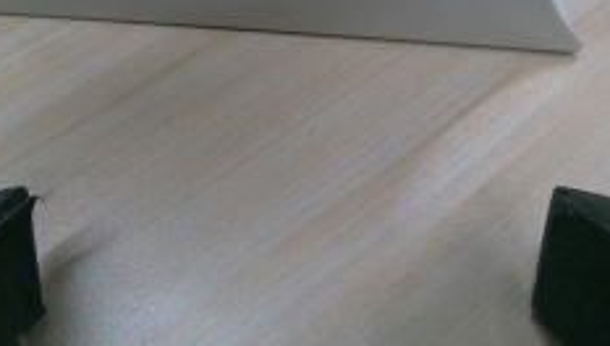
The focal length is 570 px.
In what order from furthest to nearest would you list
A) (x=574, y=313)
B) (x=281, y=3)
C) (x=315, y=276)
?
1. (x=281, y=3)
2. (x=315, y=276)
3. (x=574, y=313)

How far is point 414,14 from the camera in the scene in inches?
5.13

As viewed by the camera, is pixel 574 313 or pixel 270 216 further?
pixel 270 216

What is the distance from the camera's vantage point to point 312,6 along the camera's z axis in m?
0.128

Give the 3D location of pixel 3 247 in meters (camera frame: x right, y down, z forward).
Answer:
(-0.041, 0.010, 0.073)

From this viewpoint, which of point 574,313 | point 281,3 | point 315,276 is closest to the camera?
point 574,313

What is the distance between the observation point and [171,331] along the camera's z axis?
99mm

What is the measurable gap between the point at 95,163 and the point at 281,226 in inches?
1.59

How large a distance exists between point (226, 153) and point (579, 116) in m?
0.077

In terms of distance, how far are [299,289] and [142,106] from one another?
5.2 cm

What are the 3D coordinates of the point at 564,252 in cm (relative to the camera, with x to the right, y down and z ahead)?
(3.6, 1.1, 8.5)

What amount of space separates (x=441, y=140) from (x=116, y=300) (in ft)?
0.243

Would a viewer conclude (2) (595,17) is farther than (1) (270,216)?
Yes

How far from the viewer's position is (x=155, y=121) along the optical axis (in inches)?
4.68

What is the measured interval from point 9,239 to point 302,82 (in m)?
0.074

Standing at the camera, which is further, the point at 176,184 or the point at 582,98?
the point at 582,98

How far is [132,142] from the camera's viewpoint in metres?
0.116

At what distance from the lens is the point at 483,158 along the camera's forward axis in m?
0.124

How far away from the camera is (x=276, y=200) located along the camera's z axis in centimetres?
11.4

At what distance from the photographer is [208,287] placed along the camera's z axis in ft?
0.341

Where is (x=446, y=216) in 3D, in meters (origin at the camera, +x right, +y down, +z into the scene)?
(0.027, 0.009, 0.117)

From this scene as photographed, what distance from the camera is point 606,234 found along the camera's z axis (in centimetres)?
7.7

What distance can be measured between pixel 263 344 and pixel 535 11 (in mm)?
90
